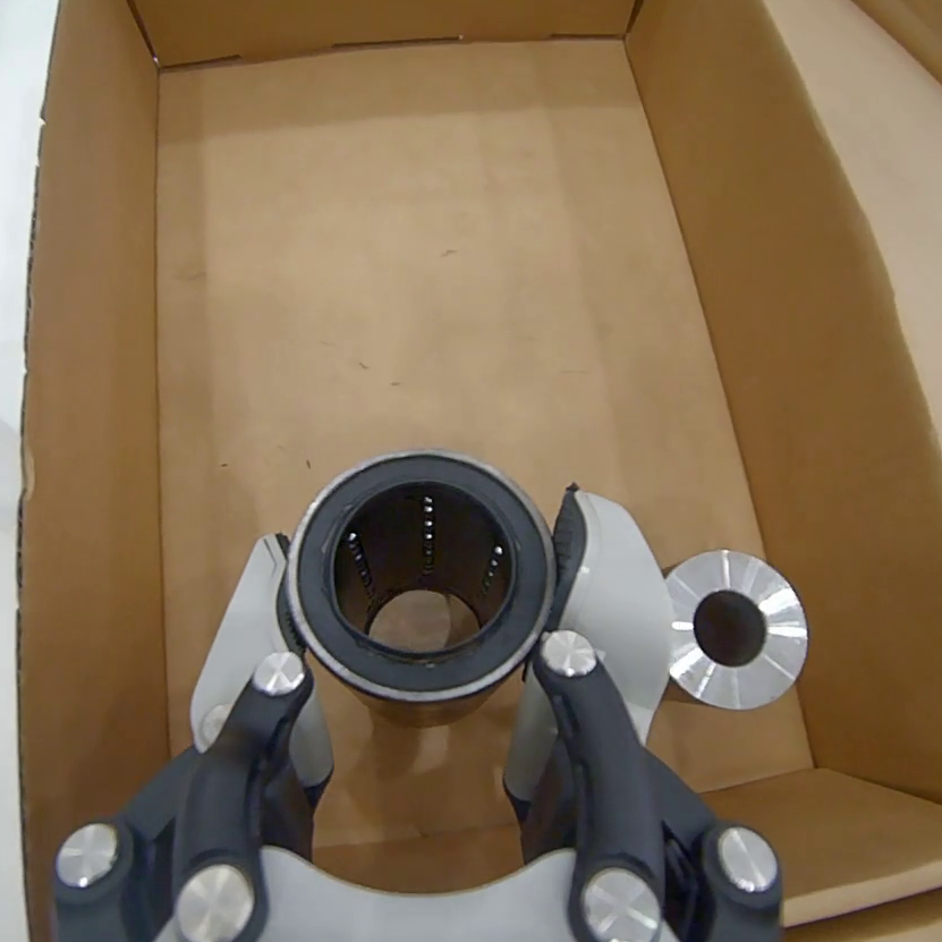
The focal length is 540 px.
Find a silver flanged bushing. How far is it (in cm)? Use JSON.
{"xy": [733, 631], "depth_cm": 13.4}
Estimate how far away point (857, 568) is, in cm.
14.9
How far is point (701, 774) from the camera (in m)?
0.170
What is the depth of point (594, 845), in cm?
6.3
